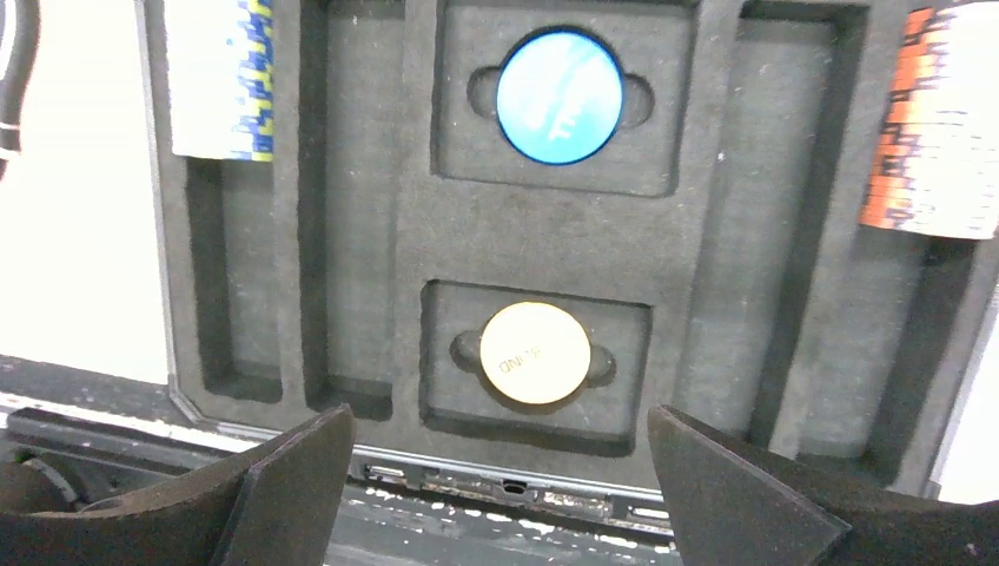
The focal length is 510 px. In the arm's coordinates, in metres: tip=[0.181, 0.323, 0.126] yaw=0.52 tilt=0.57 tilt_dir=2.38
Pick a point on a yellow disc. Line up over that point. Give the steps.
Yellow disc: at (536, 350)
Where the gripper would land: (533, 337)
Error right in the picture ~ 0.001 m
Error up in the picture ~ -0.006 m
Picture right, in the arm's axes = (cos(yaw), sin(yaw)) = (cos(0.52), sin(0.52)) = (0.868, 0.497)
Picture up, in the arm's axes = (-sin(yaw), cos(yaw)) = (-0.497, 0.868)
Move = error right * picture right + error up * picture up = 0.001 * (0.868, 0.497) + (-0.006) * (-0.497, 0.868) = (0.004, -0.005) m
Goal = tip + move = (0.181, 0.323) + (0.004, -0.005) = (0.185, 0.318) m
Distance to move = sqrt(0.004**2 + (-0.005)**2) = 0.006 m
Lined up already (within 0.02 m)? 0.006 < 0.02, so yes
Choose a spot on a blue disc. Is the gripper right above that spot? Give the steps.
Blue disc: at (560, 97)
Where the gripper would land: (533, 337)
Error right in the picture ~ 0.010 m
Error up in the picture ~ 0.098 m
Picture right, in the arm's axes = (cos(yaw), sin(yaw)) = (cos(0.52), sin(0.52)) = (0.868, 0.497)
Picture up, in the arm's axes = (-sin(yaw), cos(yaw)) = (-0.497, 0.868)
Move = error right * picture right + error up * picture up = 0.010 * (0.868, 0.497) + 0.098 * (-0.497, 0.868) = (-0.040, 0.090) m
Goal = tip + move = (0.181, 0.323) + (-0.040, 0.090) = (0.141, 0.413) m
Distance to move = sqrt((-0.040)**2 + 0.090**2) = 0.098 m
Lined up (within 0.02 m)? 0.098 >= 0.02, so no
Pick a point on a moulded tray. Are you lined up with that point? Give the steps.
Moulded tray: at (530, 224)
Where the gripper would land: (533, 337)
Error right in the picture ~ 0.001 m
Error up in the picture ~ 0.050 m
Picture right, in the arm's axes = (cos(yaw), sin(yaw)) = (cos(0.52), sin(0.52)) = (0.868, 0.497)
Picture up, in the arm's axes = (-sin(yaw), cos(yaw)) = (-0.497, 0.868)
Move = error right * picture right + error up * picture up = 0.001 * (0.868, 0.497) + 0.050 * (-0.497, 0.868) = (-0.024, 0.044) m
Goal = tip + move = (0.181, 0.323) + (-0.024, 0.044) = (0.157, 0.367) m
Distance to move = sqrt((-0.024)**2 + 0.044**2) = 0.050 m
Lined up (within 0.02 m)? 0.050 >= 0.02, so no
